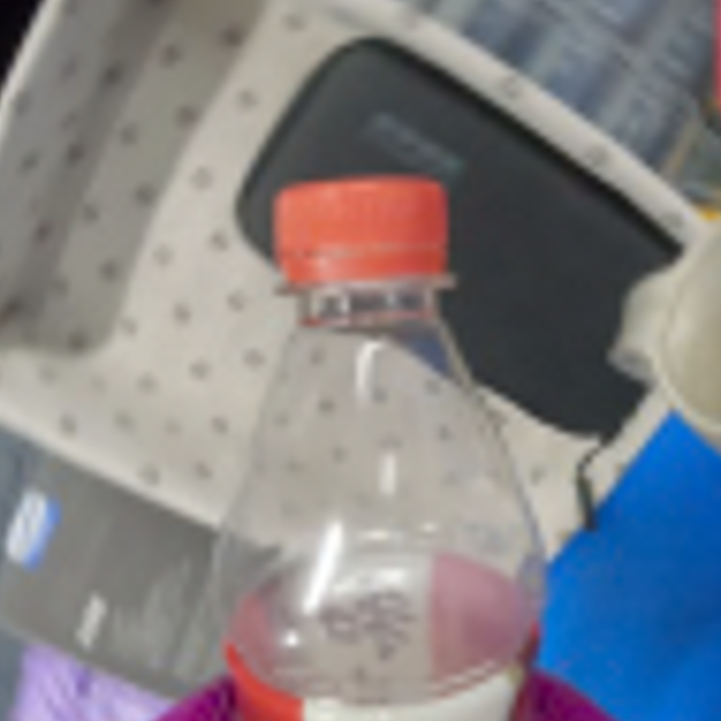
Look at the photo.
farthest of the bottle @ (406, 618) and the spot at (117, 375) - the spot at (117, 375)
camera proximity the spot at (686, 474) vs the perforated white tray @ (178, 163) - the spot at (686, 474)
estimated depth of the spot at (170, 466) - 0.322 m
